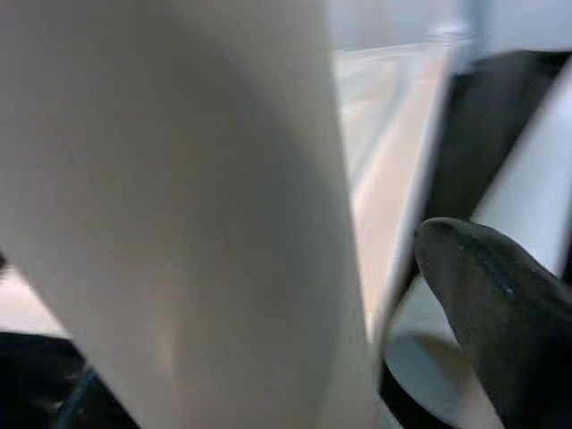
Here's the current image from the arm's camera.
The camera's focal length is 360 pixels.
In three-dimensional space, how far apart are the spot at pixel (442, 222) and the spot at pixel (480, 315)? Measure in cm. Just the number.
2.6
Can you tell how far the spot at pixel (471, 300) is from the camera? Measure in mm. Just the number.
72
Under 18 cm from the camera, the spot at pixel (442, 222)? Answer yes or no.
Yes
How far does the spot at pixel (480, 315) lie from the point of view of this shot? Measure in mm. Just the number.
69
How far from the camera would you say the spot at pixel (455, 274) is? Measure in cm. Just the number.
7.8
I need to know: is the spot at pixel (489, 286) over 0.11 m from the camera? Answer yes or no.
No
